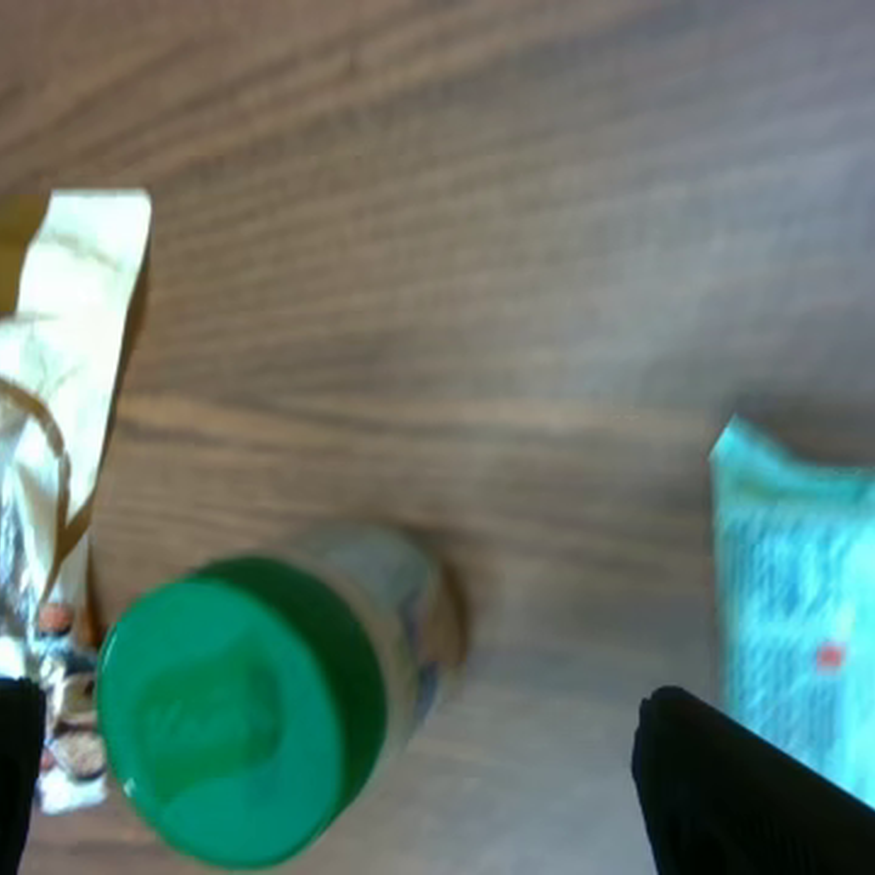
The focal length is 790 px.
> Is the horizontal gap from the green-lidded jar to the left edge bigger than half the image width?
no
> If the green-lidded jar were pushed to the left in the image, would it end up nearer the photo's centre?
no
